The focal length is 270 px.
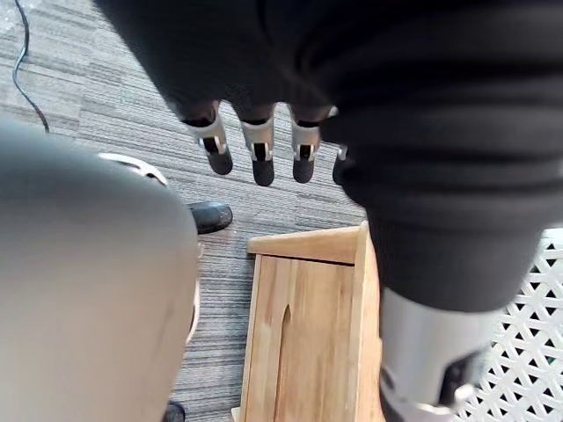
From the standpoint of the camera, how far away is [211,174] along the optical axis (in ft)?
1.945

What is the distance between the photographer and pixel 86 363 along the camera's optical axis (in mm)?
77

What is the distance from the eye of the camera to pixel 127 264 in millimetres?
88

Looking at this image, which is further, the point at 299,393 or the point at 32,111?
the point at 32,111

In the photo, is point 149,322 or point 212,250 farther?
point 212,250

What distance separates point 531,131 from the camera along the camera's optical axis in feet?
0.130

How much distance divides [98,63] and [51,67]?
0.253ft

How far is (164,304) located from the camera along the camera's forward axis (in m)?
0.105

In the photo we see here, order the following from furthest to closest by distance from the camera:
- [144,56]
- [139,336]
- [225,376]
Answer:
[225,376] > [139,336] > [144,56]

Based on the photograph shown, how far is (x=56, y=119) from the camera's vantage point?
0.487m

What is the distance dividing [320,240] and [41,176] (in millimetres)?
264

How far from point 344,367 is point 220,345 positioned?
424 mm

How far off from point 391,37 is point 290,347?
36.2 centimetres

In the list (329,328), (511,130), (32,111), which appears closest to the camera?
(511,130)

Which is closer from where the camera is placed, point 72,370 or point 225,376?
point 72,370

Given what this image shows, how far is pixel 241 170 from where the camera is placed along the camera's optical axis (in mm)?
619

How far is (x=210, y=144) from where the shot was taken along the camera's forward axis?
14.3 cm

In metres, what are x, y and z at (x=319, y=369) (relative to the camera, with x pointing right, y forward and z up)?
(0.031, 0.277, -0.156)

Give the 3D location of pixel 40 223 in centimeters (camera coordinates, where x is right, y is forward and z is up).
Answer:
(-6.4, 6.8, -0.1)

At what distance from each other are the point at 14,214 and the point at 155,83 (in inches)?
1.95

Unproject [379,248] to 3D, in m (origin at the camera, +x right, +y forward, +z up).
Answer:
(0.020, 0.060, -0.007)

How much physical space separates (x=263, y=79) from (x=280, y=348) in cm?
37.6

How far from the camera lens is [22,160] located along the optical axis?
0.068 meters
